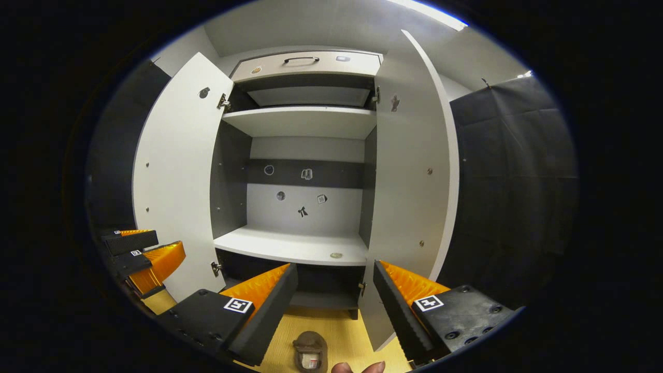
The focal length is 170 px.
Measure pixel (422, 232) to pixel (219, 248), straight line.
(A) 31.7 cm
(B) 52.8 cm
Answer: B
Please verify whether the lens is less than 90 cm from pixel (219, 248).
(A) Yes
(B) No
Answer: A
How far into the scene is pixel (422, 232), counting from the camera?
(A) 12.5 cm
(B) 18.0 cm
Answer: B
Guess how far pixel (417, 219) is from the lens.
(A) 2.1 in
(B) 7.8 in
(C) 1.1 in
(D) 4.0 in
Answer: B
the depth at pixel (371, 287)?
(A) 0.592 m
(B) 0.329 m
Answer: B
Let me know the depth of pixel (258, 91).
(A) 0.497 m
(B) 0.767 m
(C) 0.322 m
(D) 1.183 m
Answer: A
